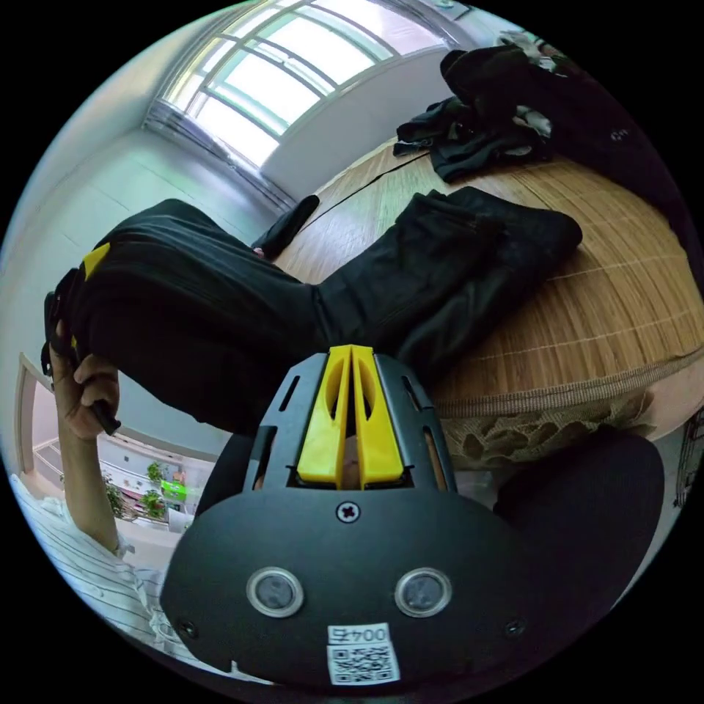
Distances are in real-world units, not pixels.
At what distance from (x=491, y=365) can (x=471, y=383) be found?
0.027 meters

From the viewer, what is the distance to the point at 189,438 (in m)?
1.495

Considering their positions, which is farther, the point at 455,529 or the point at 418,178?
the point at 418,178

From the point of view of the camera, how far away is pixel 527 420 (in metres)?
0.146

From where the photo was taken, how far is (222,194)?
1911 millimetres

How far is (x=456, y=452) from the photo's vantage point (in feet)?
0.685

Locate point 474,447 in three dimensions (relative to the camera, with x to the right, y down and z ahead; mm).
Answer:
(138, 100, 194)

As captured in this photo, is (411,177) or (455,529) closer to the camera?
(455,529)

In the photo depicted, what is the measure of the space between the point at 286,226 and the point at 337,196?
334 mm

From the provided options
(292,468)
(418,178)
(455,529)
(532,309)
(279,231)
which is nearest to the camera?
(455,529)

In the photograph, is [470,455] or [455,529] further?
[470,455]

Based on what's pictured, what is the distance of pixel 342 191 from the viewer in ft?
2.927

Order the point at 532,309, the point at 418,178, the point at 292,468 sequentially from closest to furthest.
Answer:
the point at 292,468
the point at 532,309
the point at 418,178

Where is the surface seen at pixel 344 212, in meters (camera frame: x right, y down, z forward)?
(-0.024, -0.556, 0.674)

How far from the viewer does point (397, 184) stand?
0.512 meters

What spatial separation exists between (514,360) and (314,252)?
2.223ft

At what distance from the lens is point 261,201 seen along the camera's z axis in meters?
2.297

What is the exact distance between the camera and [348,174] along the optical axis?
1.079 metres

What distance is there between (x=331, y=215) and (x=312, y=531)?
97.0cm

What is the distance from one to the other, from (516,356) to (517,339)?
19 mm

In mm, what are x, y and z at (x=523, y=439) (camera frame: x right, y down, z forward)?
(178, 84, 157)

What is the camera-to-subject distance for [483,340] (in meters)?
0.189

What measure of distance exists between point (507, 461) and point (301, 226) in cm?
130.4
